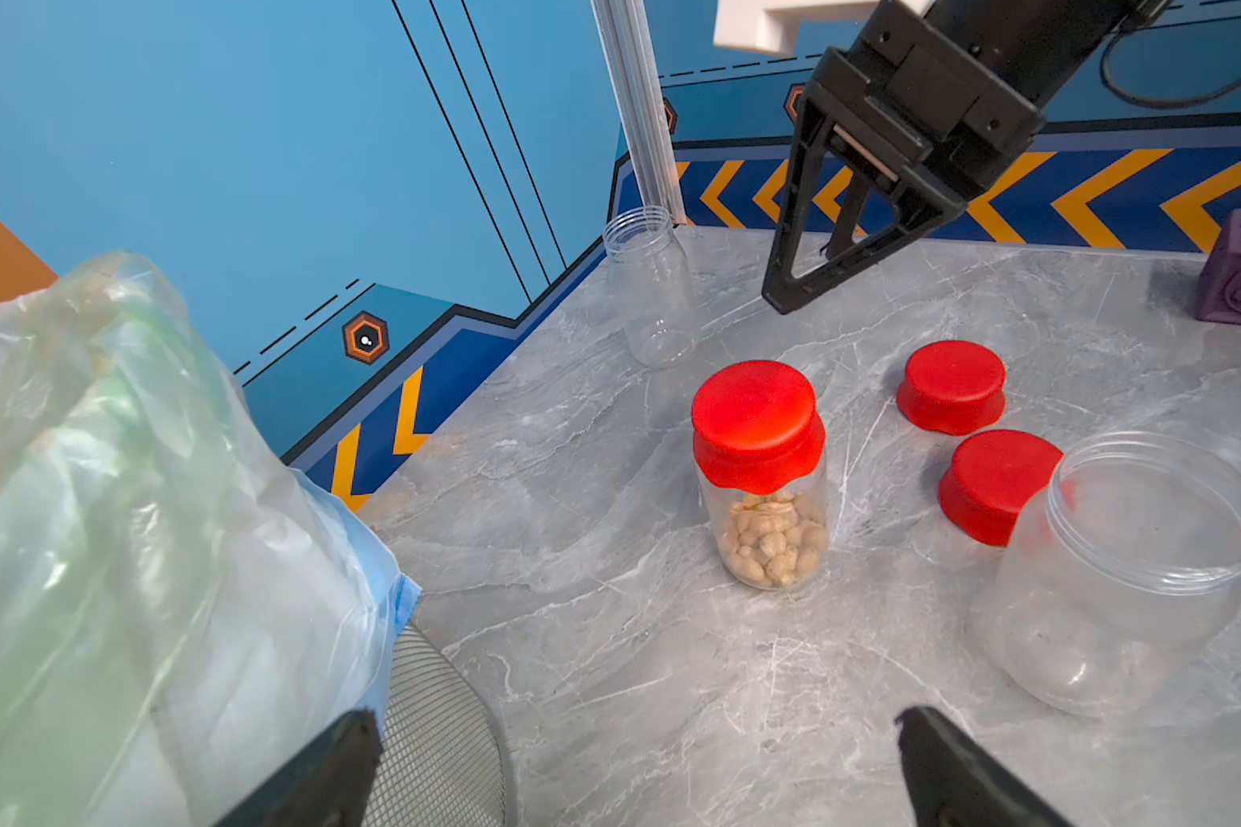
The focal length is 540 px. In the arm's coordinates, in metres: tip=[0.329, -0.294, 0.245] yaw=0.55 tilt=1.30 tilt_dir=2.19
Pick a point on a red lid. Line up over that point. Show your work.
Red lid: pixel (757, 440)
Going straight down, the gripper lands: below the picture
Offset right in the picture ≈ 0.034 m
Offset up in the picture ≈ 0.156 m
Picture right, in the arm's axes = (cos(yaw), sin(yaw)) = (cos(0.55), sin(0.55)) = (0.853, 0.523)
Picture up, in the arm's axes = (-sin(yaw), cos(yaw)) = (-0.523, 0.853)
Move = offset right · picture right + offset up · picture up = 0.034 · (0.853, 0.523) + 0.156 · (-0.523, 0.853) = (-0.053, 0.151) m
New position = tip + move = (0.329, -0.294) + (-0.053, 0.151) = (0.276, -0.143) m
Length of the move = √((-0.053)² + 0.151²) = 0.160 m
Lined up to begin with (within 0.02 m)? 0.160 ≥ 0.02, so no
